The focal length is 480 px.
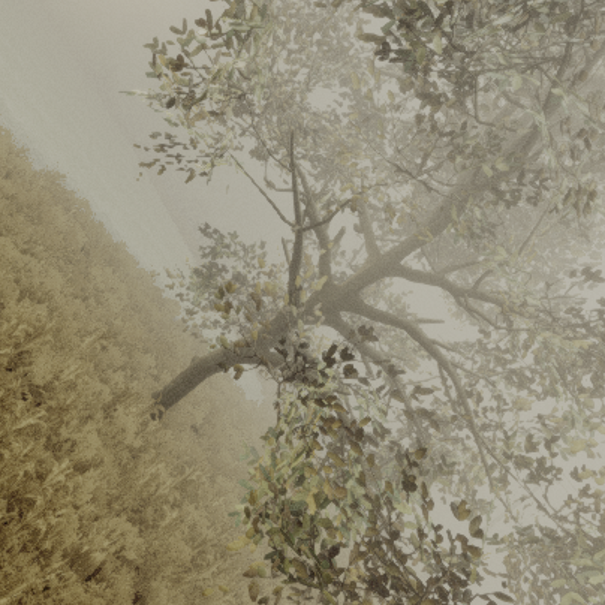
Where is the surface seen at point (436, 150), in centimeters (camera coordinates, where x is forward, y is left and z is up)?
(1210, -342, 396)

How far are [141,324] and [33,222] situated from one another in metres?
3.48

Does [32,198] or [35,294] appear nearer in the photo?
[35,294]

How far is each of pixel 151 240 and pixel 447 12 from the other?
23.8 metres

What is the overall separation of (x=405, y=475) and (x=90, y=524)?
11.4 feet

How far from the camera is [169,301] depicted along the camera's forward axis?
15.5 meters

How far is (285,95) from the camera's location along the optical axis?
30.0 ft

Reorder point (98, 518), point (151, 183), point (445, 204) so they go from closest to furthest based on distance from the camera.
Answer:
point (98, 518)
point (445, 204)
point (151, 183)

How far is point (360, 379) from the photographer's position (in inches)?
293

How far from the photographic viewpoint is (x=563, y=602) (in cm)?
581

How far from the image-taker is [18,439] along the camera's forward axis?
182 inches

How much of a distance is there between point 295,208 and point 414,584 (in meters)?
4.92

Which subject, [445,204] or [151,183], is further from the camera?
[151,183]

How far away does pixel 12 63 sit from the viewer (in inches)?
868

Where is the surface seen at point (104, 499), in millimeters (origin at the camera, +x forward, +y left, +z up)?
(5784, 2330, -2250)

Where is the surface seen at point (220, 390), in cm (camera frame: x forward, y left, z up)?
(1443, 246, -249)

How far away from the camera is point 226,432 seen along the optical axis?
12.0m

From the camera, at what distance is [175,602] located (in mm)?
5998

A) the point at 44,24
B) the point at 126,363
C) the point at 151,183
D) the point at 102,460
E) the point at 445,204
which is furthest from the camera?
the point at 44,24

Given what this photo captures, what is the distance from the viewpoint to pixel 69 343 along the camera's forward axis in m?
7.11

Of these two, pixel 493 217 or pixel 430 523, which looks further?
pixel 493 217
